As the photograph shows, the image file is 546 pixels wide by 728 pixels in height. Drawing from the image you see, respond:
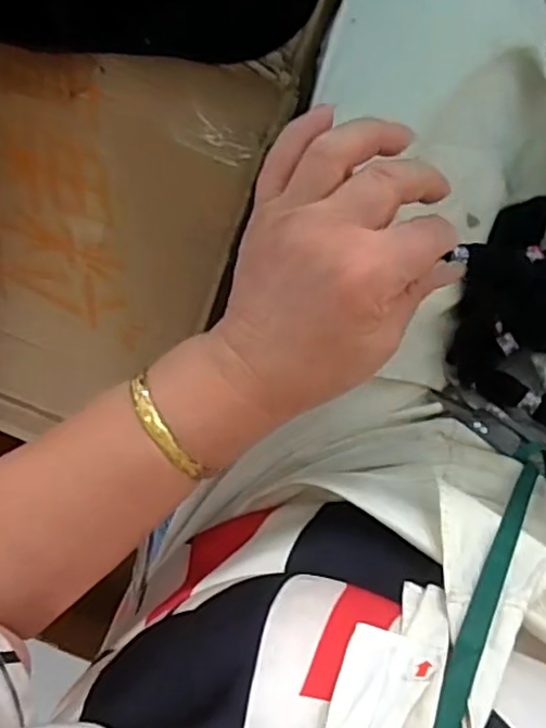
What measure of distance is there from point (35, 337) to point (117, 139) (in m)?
0.172

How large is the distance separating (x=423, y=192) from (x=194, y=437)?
15.0 centimetres

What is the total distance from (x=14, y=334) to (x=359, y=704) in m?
0.484

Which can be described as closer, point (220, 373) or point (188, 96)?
point (220, 373)

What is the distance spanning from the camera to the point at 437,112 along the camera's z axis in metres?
0.393

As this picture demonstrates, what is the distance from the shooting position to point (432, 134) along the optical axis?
39.6 centimetres

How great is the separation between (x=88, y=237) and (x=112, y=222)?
0.023m

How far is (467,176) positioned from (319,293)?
18.2cm

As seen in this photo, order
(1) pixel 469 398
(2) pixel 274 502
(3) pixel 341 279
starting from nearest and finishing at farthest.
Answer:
(3) pixel 341 279 < (2) pixel 274 502 < (1) pixel 469 398

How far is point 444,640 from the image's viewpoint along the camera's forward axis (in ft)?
0.743

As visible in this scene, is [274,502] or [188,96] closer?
[274,502]

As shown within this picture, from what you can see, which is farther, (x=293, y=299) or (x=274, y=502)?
(x=274, y=502)

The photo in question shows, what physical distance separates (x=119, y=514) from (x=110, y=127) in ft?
1.190

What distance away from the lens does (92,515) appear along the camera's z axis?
31.2 centimetres

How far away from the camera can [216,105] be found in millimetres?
586

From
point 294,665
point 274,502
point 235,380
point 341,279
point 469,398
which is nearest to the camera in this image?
point 294,665

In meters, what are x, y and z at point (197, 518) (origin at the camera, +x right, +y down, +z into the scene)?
(-0.045, 0.094, 0.421)

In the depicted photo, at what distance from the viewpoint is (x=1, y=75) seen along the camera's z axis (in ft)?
1.911

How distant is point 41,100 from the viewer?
0.579m

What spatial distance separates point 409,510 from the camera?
31.9cm

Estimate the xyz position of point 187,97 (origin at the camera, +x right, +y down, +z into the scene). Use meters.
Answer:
(-0.067, -0.210, 0.582)

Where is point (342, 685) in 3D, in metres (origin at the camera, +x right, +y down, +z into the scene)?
(0.021, 0.096, 0.202)

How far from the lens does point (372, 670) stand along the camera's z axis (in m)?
0.206
